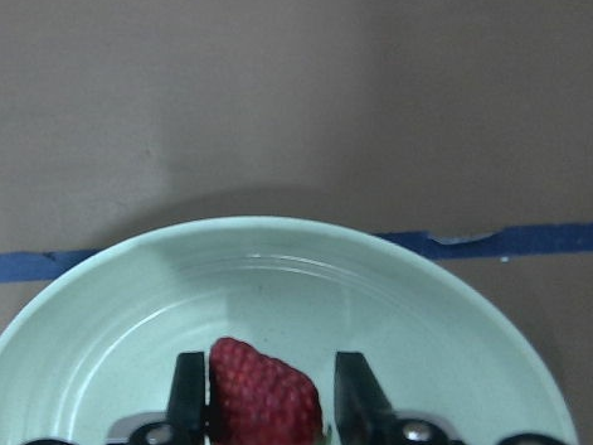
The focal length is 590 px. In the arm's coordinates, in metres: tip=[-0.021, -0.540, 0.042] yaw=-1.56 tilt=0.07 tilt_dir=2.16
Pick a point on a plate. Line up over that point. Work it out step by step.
Plate: at (302, 289)
Going straight down, the gripper lands at: (273, 387)
Gap right in the picture ≈ 0.008 m
Gap up in the picture ≈ 0.017 m
Picture right, in the arm's axes = (cos(yaw), sin(yaw)) = (cos(-1.56), sin(-1.56)) = (0.011, -1.000)
Picture up, in the arm's axes = (-sin(yaw), cos(yaw)) = (1.000, 0.011)
Move = gap right × picture right + gap up × picture up = 0.008 × (0.011, -1.000) + 0.017 × (1.000, 0.011) = (0.017, -0.008) m
Target = tip + move = (-0.021, -0.540) + (0.017, -0.008) = (-0.004, -0.548) m
Distance to move = √(0.017² + (-0.008)²) = 0.019 m
Lined up before the move (within 0.02 m)? 0.019 < 0.02, so yes
